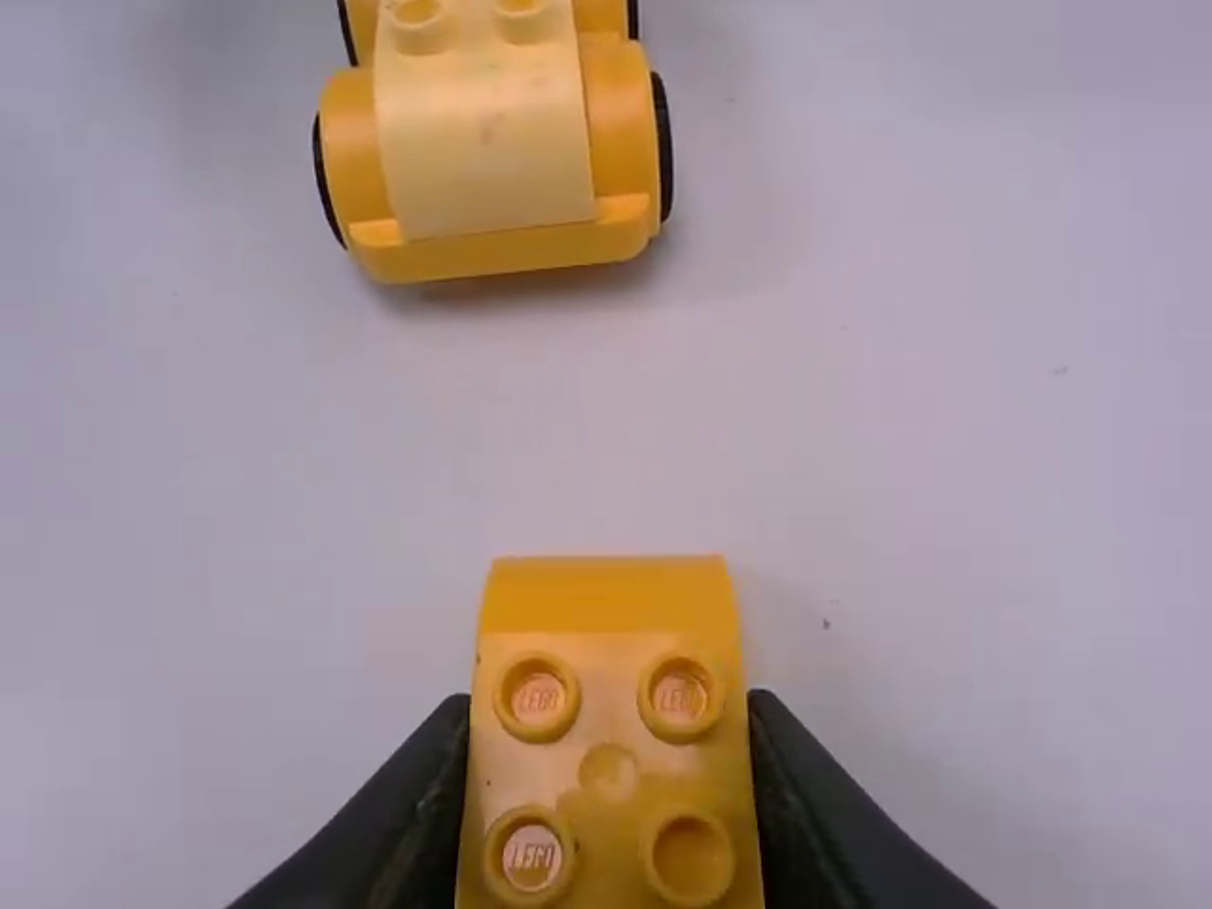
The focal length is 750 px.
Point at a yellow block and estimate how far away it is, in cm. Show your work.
Location: (608, 766)
Edges: (472, 732), (747, 732)
Size in pixels = 747 − 472 = 275 px
Actual size ≈ 3.1 cm
Depth = focal length × actual size ÷ size in pixels = 750 × 3.1 ÷ 275 = 8.5 cm
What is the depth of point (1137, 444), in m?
0.122
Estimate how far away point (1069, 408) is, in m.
0.126
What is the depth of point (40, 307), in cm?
14.7
